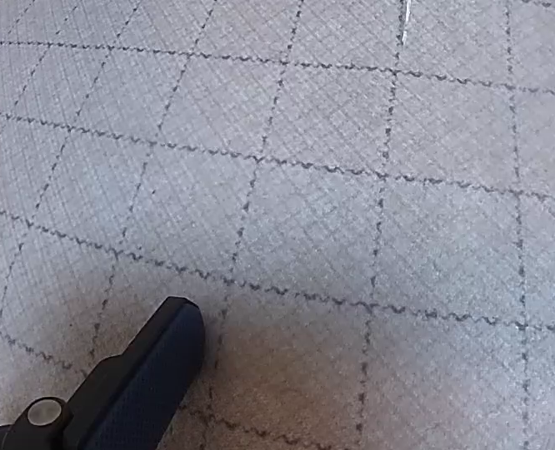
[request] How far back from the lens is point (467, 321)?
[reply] ~104 mm
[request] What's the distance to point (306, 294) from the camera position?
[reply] ~116 mm
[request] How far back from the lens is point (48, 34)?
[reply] ~192 mm
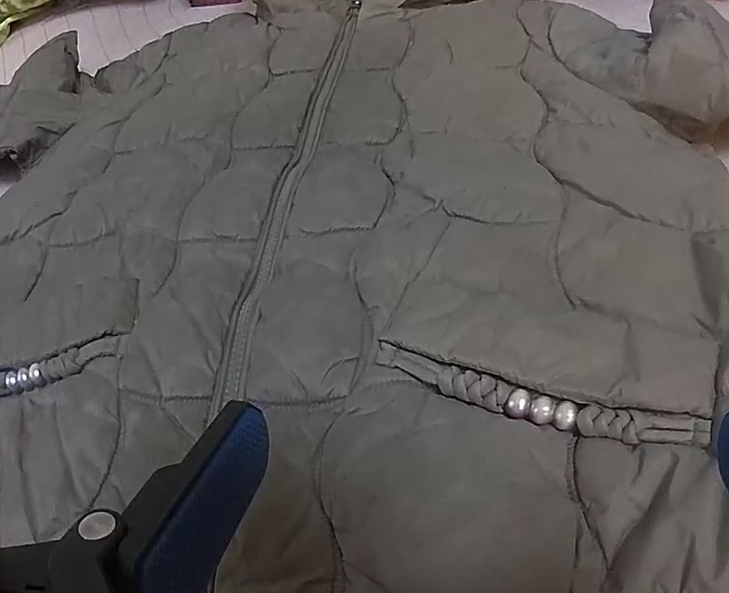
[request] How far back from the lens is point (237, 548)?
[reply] ~188 mm
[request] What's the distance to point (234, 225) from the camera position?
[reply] ~305 mm
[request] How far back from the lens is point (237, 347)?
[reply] ~246 mm
